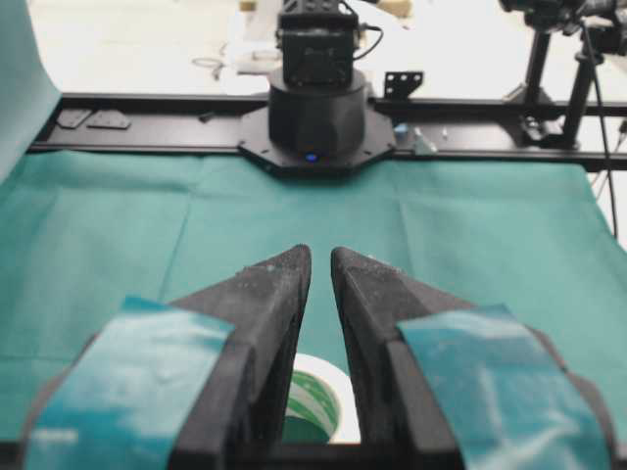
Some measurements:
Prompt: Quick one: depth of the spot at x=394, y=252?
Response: 674mm

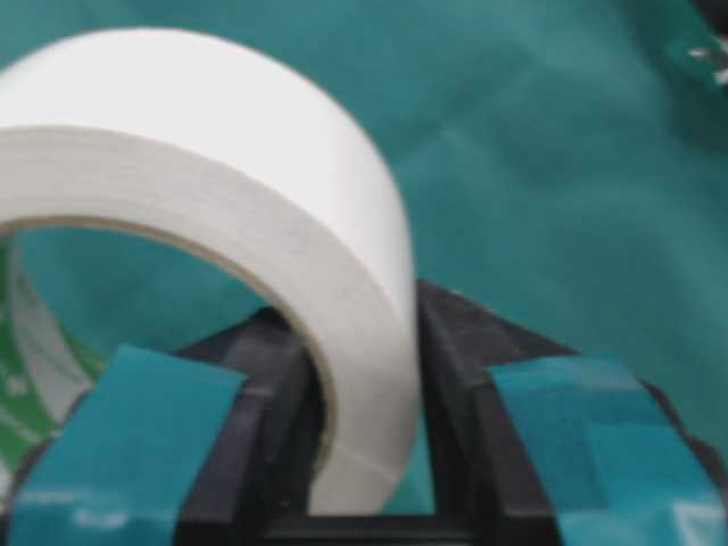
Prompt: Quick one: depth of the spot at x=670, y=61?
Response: 344mm

